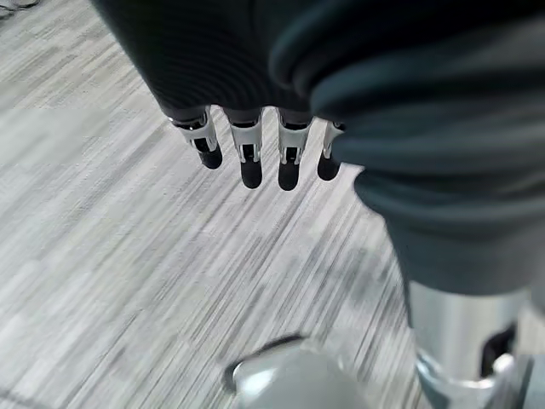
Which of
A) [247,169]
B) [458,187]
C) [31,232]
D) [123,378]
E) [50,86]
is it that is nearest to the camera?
[458,187]

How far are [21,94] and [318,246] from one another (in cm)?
81.2

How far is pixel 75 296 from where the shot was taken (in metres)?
0.50

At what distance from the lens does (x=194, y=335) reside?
19.62 inches

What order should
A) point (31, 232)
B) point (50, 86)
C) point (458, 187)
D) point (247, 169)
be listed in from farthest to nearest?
1. point (50, 86)
2. point (31, 232)
3. point (247, 169)
4. point (458, 187)

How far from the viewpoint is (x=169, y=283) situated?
526 millimetres

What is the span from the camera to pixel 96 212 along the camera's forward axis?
22.10 inches

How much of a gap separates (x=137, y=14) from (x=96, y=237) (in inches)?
23.67

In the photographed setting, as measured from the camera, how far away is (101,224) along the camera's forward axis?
55.4 cm

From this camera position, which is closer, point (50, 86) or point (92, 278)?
point (92, 278)

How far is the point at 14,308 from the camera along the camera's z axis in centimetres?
48.5

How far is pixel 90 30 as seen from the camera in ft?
2.43

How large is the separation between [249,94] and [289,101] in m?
0.01

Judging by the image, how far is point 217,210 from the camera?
0.59 metres

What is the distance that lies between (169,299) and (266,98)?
523 millimetres

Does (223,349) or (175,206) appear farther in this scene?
(175,206)

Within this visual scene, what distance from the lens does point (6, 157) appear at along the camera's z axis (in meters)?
0.58

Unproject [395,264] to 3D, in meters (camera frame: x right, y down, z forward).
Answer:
(0.257, 0.097, 0.582)

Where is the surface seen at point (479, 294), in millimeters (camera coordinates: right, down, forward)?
(42, 15, 56)

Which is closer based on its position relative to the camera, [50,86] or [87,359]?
[87,359]

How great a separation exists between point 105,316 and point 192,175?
32.8 centimetres

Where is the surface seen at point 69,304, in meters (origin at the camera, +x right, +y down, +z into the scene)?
(-0.390, 0.157, 0.497)

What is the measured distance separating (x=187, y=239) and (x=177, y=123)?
1.546 ft
